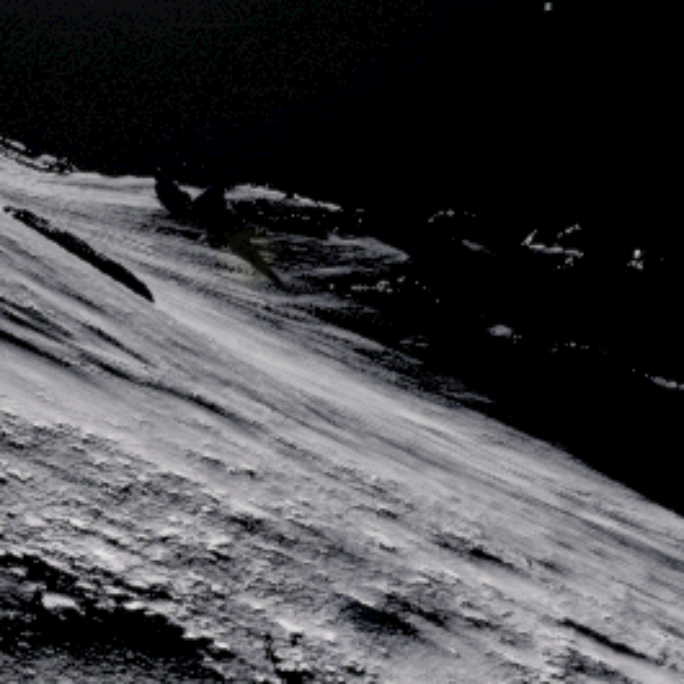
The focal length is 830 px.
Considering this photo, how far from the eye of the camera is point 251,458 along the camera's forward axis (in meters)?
4.78

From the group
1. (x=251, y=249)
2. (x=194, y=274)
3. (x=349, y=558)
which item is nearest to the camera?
(x=349, y=558)

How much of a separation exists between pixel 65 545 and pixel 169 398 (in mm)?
3098

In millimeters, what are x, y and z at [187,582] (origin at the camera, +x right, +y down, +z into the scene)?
(-481, 748, 2461)

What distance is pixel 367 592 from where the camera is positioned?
10.8 feet

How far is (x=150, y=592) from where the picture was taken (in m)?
2.26

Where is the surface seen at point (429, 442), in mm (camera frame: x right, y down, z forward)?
(1753, 2142, 16936)

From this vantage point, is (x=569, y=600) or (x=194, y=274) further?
(x=194, y=274)

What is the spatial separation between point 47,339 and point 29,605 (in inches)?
141

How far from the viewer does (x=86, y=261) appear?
10452 mm

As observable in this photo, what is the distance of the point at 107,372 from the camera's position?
16.7 feet

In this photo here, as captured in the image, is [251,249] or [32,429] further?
[251,249]

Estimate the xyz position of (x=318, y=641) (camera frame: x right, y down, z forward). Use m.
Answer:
(-0.08, 0.96, 2.55)

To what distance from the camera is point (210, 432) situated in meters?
4.91

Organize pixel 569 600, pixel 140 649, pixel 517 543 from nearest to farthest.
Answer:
pixel 140 649 < pixel 569 600 < pixel 517 543

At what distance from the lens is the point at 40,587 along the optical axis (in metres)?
1.96

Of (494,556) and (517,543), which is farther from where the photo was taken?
(517,543)

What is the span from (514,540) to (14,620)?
614 cm

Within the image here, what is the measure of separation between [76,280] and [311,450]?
3.34m

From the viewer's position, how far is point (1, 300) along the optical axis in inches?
215

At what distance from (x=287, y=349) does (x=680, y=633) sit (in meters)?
19.4

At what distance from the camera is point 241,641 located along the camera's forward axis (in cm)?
226

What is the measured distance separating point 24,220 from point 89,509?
8750 mm
